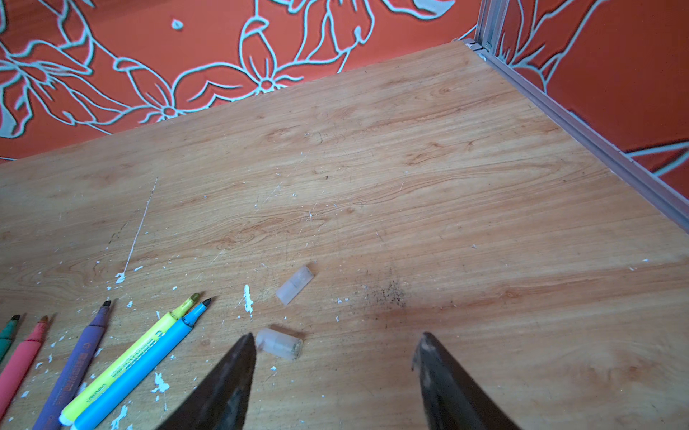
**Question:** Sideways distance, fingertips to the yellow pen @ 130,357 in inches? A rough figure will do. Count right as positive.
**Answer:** -7

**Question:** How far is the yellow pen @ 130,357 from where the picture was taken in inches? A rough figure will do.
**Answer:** 8

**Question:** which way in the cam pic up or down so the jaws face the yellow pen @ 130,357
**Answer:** down

